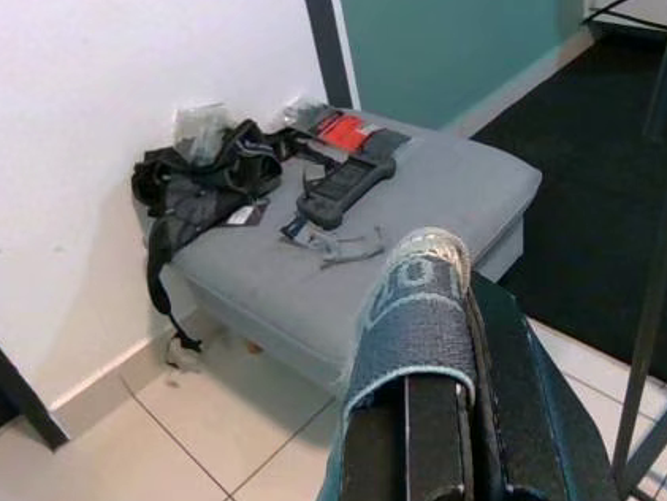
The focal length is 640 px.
Let me know whether pixel (401, 316) is farther from the camera than 7in.
a) Yes
b) No
b) No
how far is pixel (152, 140) from pixel (401, 316) in real life
a) 42.2in
b) 25.8in
c) 68.9in
a) 42.2in
how far is it pixel (300, 86) to pixel (198, 430)
a) 52.1in
b) 12.9in
c) 25.9in
d) 6.4in
c) 25.9in
